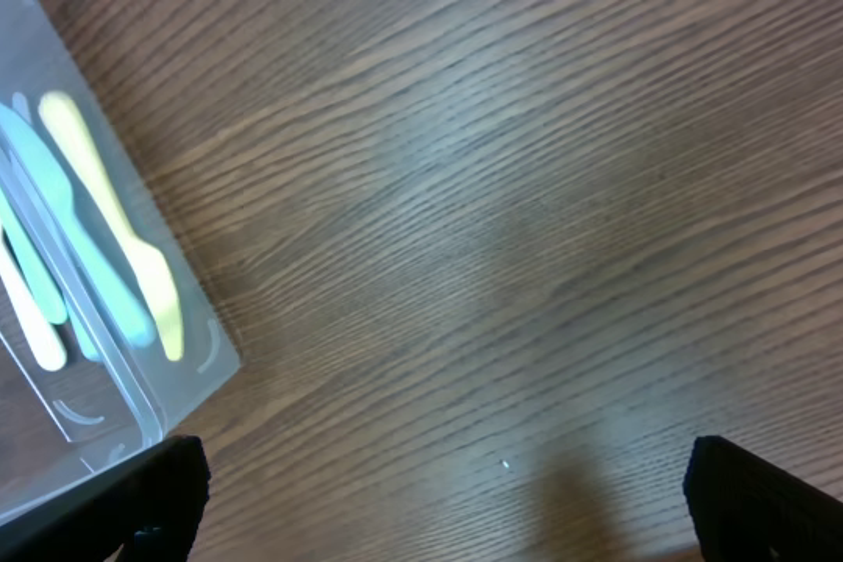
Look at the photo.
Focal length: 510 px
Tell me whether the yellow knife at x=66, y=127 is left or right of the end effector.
Left
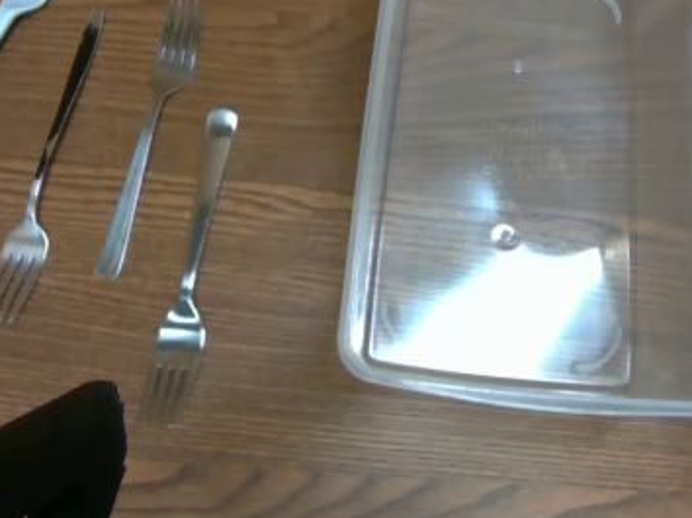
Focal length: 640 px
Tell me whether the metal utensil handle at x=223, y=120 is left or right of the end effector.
Left
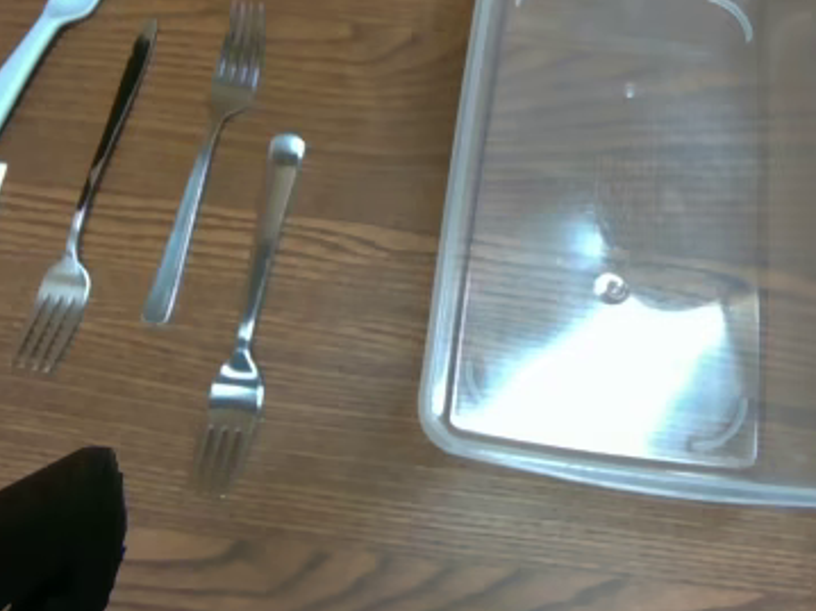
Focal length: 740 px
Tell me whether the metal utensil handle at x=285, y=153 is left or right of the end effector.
Left
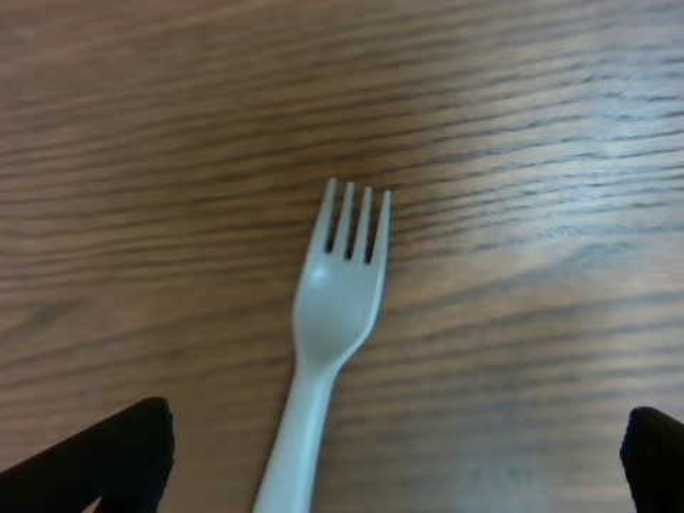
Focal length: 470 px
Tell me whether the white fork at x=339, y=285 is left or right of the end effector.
Left
